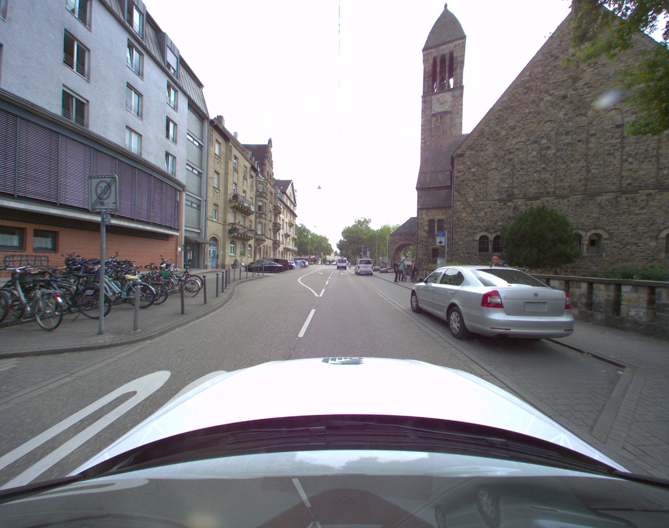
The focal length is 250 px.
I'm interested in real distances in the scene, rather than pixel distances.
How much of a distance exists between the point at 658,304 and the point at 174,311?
10.9 metres

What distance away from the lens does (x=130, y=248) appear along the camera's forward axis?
16613mm

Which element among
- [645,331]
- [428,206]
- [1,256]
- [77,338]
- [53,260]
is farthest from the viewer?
[428,206]

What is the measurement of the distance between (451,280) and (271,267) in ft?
89.3

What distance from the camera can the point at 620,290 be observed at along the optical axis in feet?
18.1

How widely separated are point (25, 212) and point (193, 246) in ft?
46.9

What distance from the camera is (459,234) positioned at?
2120cm

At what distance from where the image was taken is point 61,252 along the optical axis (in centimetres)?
1244

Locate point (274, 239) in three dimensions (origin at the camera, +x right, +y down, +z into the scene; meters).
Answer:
(-13.91, -4.86, 53.61)

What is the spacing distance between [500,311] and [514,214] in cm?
1952

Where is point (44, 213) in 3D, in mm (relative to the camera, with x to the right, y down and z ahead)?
(-13460, -2228, 11435)

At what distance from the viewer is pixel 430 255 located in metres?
24.4

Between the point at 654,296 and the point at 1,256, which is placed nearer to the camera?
the point at 654,296

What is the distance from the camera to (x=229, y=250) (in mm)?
31155

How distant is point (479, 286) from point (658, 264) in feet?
70.1

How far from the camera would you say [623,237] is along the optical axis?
56.0 ft

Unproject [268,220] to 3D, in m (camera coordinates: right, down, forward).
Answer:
(-13.80, -8.15, 49.05)

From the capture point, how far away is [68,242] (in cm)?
1280

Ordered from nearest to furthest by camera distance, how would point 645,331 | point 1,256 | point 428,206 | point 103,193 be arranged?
point 103,193, point 645,331, point 1,256, point 428,206

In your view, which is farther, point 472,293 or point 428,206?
point 428,206

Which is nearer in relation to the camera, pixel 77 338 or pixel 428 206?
pixel 77 338

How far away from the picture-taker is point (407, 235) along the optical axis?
1864 inches

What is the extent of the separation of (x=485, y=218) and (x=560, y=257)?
19.1 ft
